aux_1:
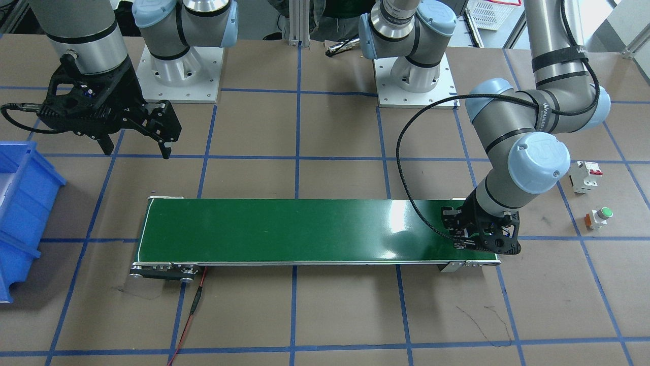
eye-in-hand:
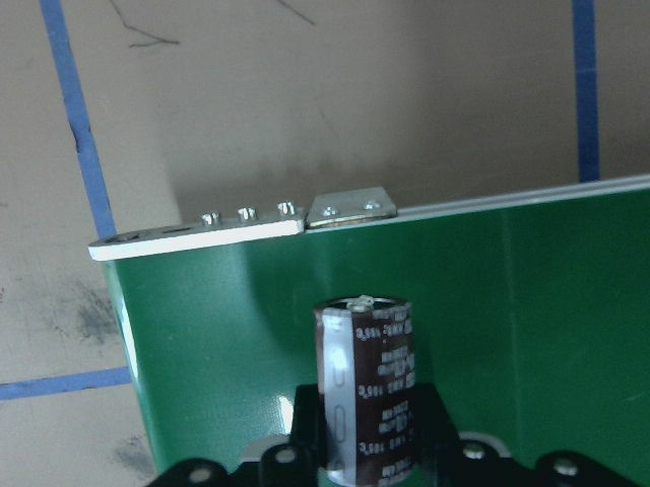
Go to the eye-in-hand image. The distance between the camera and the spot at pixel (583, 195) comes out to 16.4 cm.
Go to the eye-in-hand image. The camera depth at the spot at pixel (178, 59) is 22.4 cm.
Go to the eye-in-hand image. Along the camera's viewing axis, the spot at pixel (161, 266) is 17.4 cm out.
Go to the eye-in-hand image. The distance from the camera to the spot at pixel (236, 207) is 23.9 cm.
